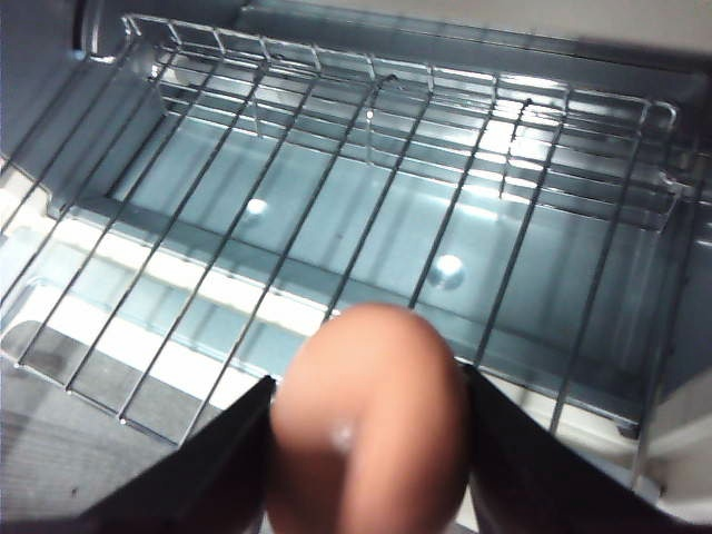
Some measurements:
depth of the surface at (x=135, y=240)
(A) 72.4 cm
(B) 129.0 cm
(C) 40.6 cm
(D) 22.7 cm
(D) 22.7 cm

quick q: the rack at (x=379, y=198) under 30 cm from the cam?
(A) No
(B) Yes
(B) Yes

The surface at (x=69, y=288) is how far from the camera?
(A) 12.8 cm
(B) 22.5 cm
(B) 22.5 cm

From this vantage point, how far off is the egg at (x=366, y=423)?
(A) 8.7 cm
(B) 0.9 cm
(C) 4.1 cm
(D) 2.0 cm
(A) 8.7 cm

